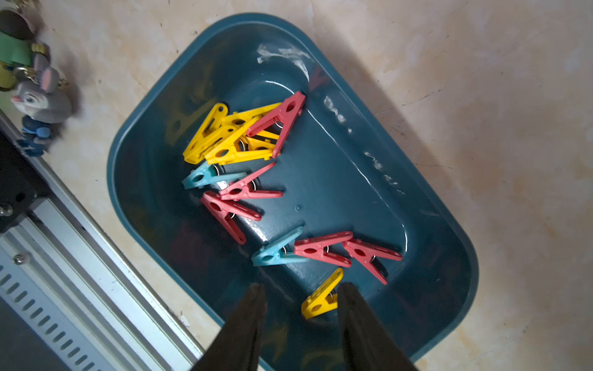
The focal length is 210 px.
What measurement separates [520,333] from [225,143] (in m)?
0.349

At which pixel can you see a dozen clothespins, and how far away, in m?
[244, 192], 0.189 m

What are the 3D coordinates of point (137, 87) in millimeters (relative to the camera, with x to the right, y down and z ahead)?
(-147, -82, 191)

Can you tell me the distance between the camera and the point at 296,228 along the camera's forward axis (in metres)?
0.200

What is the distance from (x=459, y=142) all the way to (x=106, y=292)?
0.379 meters

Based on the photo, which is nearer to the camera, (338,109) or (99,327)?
(338,109)

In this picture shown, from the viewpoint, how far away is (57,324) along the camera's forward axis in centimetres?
21.8

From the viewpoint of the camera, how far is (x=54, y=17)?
0.184 m

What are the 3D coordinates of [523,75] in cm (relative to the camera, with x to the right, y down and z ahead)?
(20.4, -9.1, 18.7)

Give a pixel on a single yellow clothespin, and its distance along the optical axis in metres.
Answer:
[321, 299], 0.202 metres

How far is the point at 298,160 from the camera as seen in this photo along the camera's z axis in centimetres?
19.5

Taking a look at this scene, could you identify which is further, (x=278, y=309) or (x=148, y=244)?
(x=278, y=309)

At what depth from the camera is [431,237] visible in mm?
176

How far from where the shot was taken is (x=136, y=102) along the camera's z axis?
0.193 meters

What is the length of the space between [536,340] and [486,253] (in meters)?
0.109

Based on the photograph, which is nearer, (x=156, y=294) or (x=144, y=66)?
(x=144, y=66)

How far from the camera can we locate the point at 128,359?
0.223m

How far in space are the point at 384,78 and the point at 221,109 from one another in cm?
15.1

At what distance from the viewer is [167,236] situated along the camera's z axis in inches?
6.11
